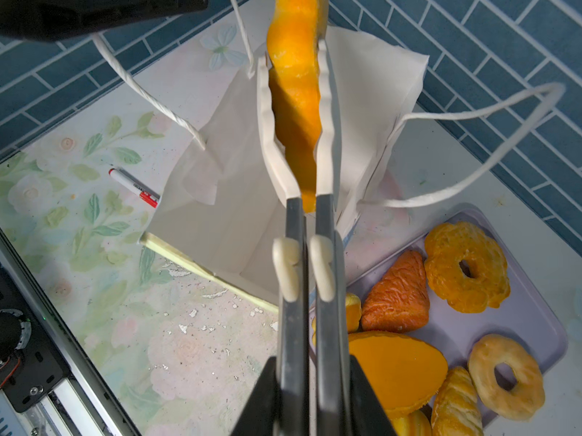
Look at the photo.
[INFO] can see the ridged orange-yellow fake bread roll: Yes
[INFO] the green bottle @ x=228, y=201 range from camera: No green bottle visible
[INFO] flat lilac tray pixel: x=542, y=328
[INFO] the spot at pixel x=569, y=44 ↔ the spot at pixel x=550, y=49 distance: 0.7 inches
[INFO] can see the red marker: Yes
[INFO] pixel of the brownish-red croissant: x=396, y=294
